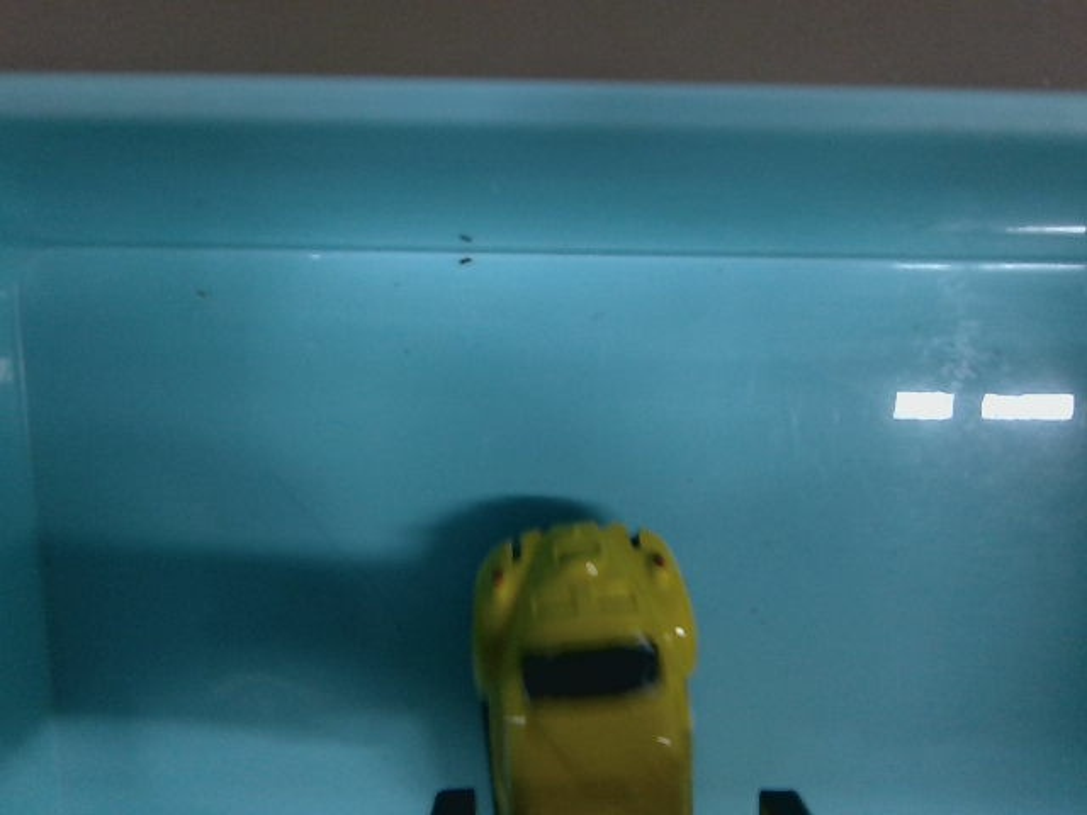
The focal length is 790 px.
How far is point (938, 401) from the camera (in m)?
0.178
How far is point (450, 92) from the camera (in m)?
0.115
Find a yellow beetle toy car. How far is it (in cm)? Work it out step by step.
Location: (583, 644)
Edge pixels: (474, 668), (692, 668)
Size in pixels = 692 - 474 = 218 px
Physical size ≈ 4.1 cm
Depth = focal length * physical size / size in pixels = 790 * 4.1 / 218 = 14.9 cm
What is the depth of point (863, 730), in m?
0.188
